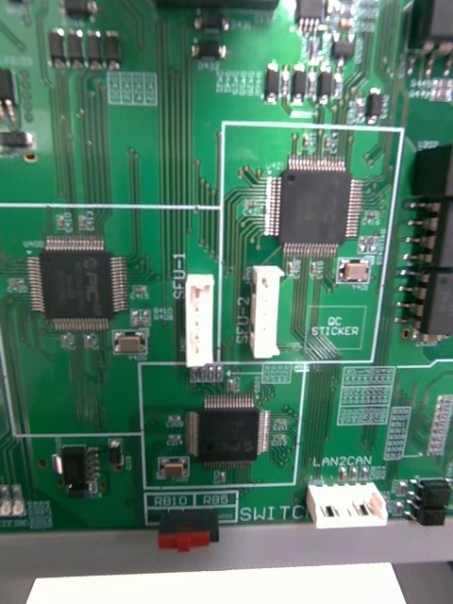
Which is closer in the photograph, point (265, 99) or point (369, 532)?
point (265, 99)

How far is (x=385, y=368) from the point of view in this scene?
6.1 cm

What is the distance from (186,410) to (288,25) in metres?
0.056

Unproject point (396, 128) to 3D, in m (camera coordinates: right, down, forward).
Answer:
(0.024, -0.024, 0.051)

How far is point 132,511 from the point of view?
65 mm

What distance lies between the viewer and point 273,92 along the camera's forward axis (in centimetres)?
4.8

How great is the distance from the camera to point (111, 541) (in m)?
0.067

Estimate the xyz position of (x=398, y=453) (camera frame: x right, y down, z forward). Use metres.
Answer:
(0.031, 0.027, 0.065)

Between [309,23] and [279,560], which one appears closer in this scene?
[309,23]

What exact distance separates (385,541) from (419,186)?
6.5 centimetres

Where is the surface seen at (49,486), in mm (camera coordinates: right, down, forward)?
(-29, 31, 63)

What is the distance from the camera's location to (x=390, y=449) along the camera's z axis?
65mm

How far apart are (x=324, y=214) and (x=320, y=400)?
30mm

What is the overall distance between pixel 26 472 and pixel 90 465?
0.011m

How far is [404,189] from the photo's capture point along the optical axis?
0.174ft

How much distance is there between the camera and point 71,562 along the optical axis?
0.067 metres

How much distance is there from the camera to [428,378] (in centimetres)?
6.2

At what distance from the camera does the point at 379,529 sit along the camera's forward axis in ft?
0.229

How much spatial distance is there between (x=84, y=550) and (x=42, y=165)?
0.217 feet

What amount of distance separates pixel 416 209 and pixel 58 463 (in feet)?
0.227
